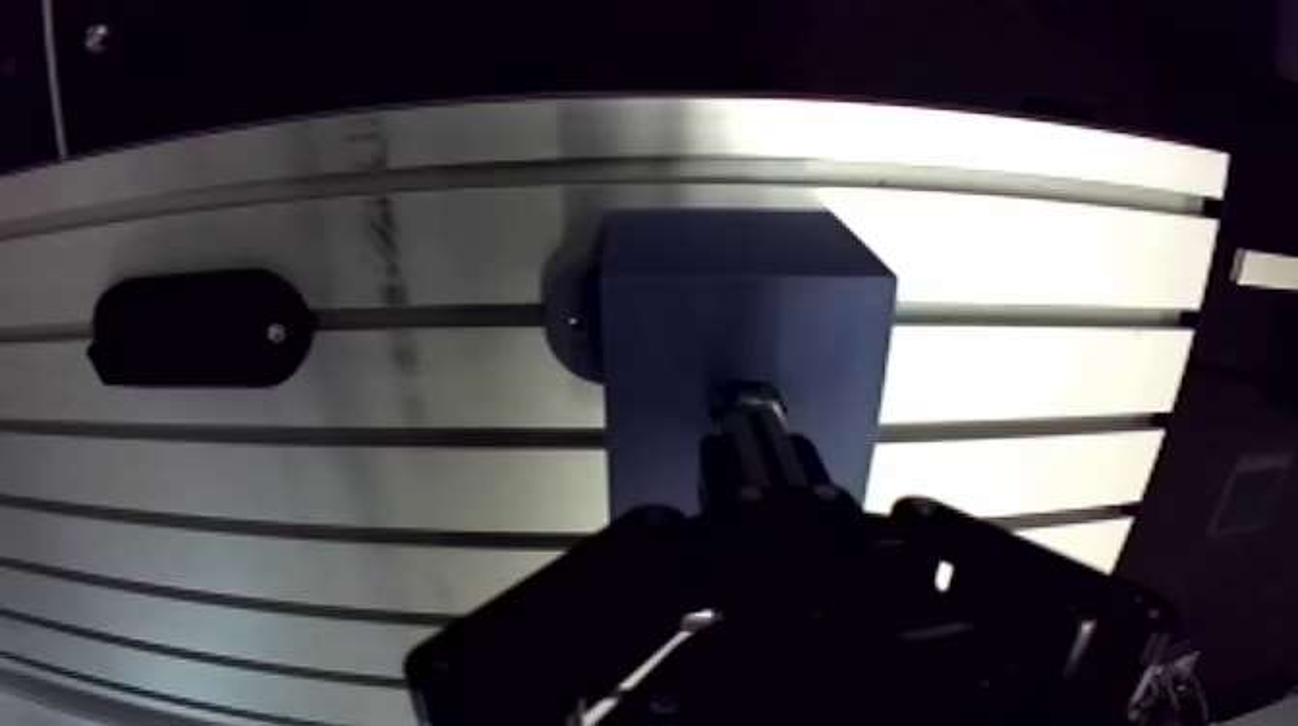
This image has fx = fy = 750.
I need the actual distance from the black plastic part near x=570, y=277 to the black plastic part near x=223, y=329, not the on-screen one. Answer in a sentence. The black plastic part near x=570, y=277 and the black plastic part near x=223, y=329 are 13.0 centimetres apart.
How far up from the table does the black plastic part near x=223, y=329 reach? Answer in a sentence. The black plastic part near x=223, y=329 stands 2.1 centimetres high.
